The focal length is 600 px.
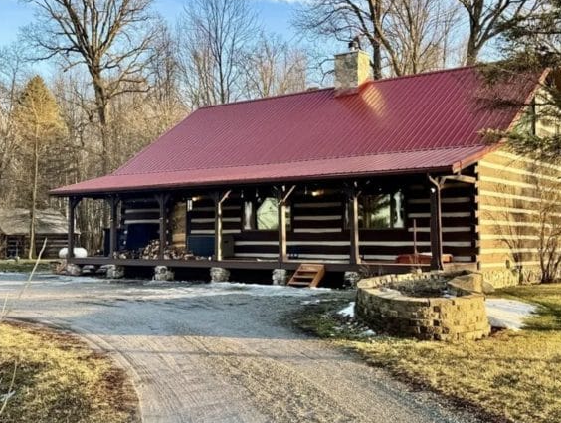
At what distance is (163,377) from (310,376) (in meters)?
1.56

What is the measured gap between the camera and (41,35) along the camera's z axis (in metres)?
33.1

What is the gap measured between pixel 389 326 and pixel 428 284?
2492mm

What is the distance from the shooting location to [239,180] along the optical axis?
49.4 ft

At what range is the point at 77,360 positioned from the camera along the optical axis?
282 inches

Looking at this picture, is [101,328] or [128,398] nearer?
[128,398]

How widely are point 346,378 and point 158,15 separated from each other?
32.6 m

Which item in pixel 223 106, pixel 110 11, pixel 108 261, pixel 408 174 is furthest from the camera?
pixel 110 11

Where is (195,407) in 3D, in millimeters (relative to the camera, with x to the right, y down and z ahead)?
(-759, 1751, 5403)

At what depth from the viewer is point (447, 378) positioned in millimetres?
6024

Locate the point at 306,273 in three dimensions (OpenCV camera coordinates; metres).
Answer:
(0.64, 1.48, 14.43)

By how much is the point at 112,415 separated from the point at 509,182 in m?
12.8

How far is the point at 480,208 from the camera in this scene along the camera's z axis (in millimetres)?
13871

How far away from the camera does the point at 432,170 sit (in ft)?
39.9

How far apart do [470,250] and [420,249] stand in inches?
49.0

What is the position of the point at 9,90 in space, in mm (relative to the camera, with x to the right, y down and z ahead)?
(-15376, -6900, 34210)

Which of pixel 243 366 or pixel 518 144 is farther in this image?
pixel 518 144

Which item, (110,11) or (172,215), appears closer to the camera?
(172,215)

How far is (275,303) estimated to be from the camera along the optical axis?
11511 mm

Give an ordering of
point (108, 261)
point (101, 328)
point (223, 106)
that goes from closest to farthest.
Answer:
point (101, 328) < point (108, 261) < point (223, 106)

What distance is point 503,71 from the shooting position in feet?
30.9

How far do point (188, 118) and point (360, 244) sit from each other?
1025cm

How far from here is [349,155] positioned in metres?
15.8
